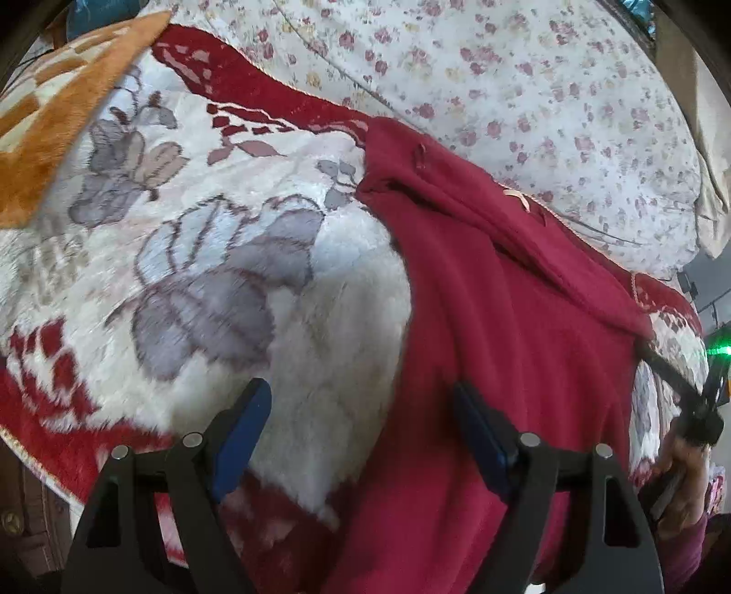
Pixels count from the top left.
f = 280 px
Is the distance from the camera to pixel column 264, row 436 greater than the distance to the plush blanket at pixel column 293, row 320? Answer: nope
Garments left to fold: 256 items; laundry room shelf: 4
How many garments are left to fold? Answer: 256 items
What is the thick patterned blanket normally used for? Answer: Keeping warm in bed
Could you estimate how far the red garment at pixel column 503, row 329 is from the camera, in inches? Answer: Roughly 6 in.
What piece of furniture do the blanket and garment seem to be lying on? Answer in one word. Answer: Bed
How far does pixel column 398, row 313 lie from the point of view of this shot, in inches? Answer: The camera is 7 in from pixel column 398, row 313.
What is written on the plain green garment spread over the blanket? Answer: The garment spread over the blanket is dark red, not green, and no writing can be seen on it.
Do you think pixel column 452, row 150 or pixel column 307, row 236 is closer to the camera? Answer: Pixel column 307, row 236 sits closer.
